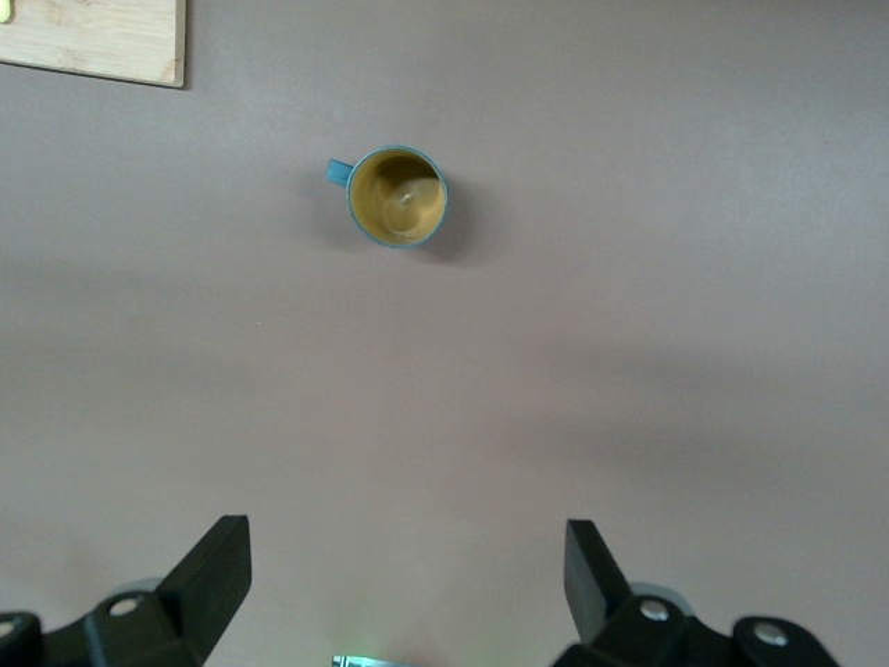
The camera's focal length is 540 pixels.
Projected onto the approach axis, the distance from the fingertips to the cup comes to thirty-nine centimetres.
The axial distance from the jaws to the handle seen at <338, 170> is thirty-one centimetres.
The lateral and vertical move bringing the gripper in line with the handle seen at <338, 170> is eight centimetres to the left and sixteen centimetres up.
